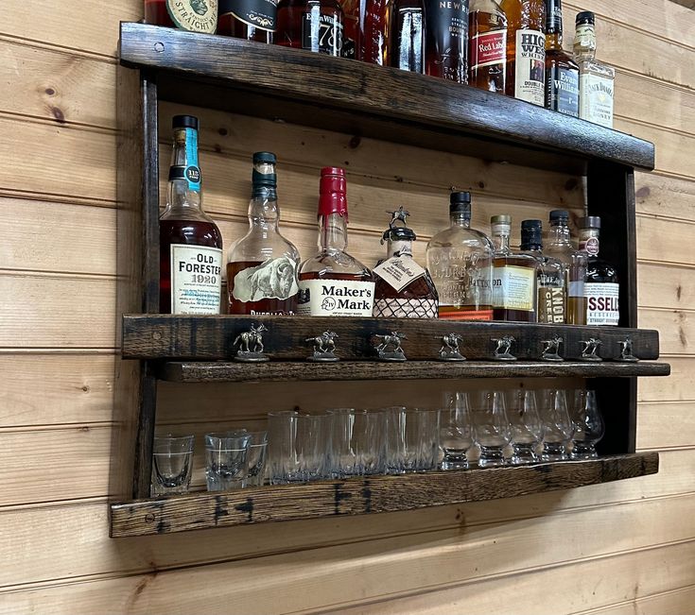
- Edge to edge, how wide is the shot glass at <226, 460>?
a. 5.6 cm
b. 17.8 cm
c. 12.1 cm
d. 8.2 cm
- a
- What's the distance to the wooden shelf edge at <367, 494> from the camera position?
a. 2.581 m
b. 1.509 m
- b
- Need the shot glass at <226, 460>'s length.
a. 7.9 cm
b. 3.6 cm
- a
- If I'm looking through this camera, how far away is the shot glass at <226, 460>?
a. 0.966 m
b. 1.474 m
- b
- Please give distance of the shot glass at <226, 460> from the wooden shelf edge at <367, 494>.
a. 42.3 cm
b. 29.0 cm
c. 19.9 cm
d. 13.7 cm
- c
